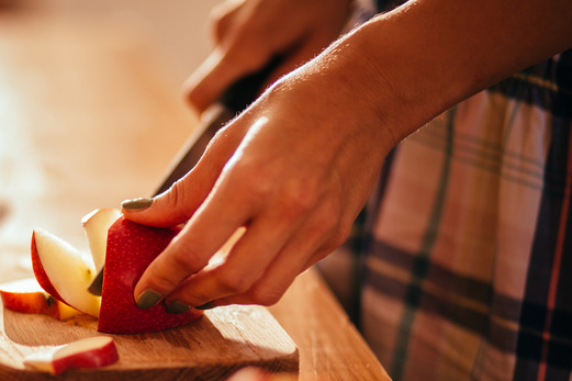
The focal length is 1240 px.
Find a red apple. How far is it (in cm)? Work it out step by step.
Position in the image: (126, 276)
Edge pixels: (131, 221), (136, 333)
Size in pixels = √((136 − 131)² + (333 − 221)²) = 112 px
Real size ≈ 6.1 cm
Depth = focal length × real size ÷ size in pixels = 1240 × 6.1 ÷ 112 = 67.5 cm
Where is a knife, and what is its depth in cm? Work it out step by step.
Position in the image: (208, 133)
Edge pixels: (89, 291), (276, 56)
Size in pixels = √((276 − 89)² + (291 − 56)²) = 300 px
Real size ≈ 19.8 cm
Depth = focal length × real size ÷ size in pixels = 1240 × 19.8 ÷ 300 = 81.8 cm
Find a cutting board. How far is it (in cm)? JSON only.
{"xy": [134, 370], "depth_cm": 63.8}
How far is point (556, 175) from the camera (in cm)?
74.7
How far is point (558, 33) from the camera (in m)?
0.644
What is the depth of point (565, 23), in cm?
64.3
